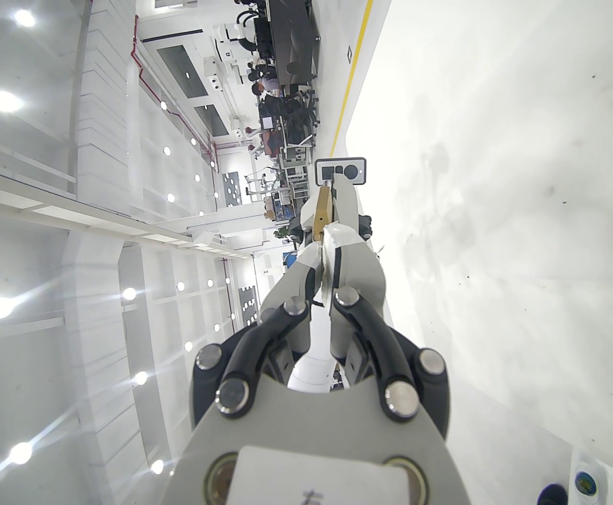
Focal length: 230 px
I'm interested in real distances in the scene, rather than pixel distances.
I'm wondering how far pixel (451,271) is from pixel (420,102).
0.246 metres
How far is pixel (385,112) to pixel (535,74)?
0.278 metres
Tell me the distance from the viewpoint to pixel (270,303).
0.092 metres
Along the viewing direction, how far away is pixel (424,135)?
0.325 metres
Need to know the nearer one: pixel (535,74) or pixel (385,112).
Pixel (535,74)
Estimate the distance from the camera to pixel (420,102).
0.318 metres
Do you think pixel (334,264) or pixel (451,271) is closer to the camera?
Pixel (334,264)
